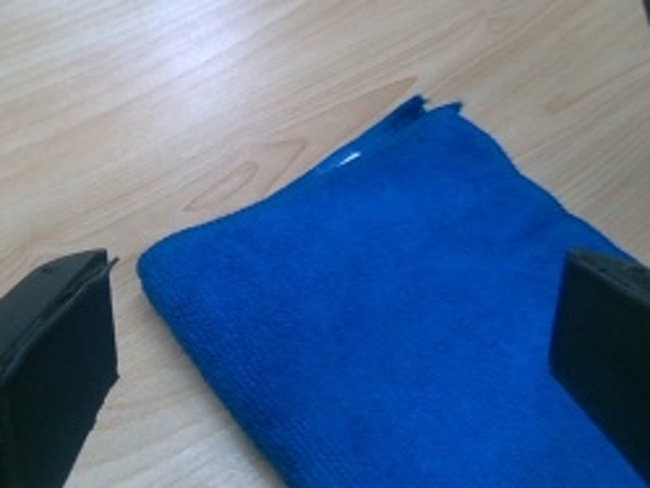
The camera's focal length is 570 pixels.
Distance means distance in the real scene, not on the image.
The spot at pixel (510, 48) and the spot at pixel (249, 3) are 14 cm apart.
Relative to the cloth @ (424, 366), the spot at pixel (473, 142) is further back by 5 cm.
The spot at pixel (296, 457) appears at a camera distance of 16 cm.
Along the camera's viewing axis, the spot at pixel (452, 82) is 28 cm out.
